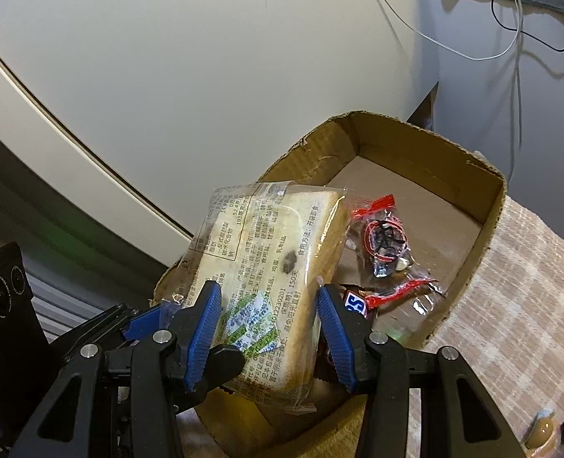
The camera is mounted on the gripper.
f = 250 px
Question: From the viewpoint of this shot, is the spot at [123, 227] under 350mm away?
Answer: Yes.

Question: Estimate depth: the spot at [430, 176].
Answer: Roughly 19.6cm.

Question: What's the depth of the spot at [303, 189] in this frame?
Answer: Roughly 12.8cm.

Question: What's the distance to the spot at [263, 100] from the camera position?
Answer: Roughly 23.2cm.

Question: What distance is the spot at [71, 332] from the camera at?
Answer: Roughly 12.2cm.

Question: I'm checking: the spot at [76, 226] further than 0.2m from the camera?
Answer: Yes.

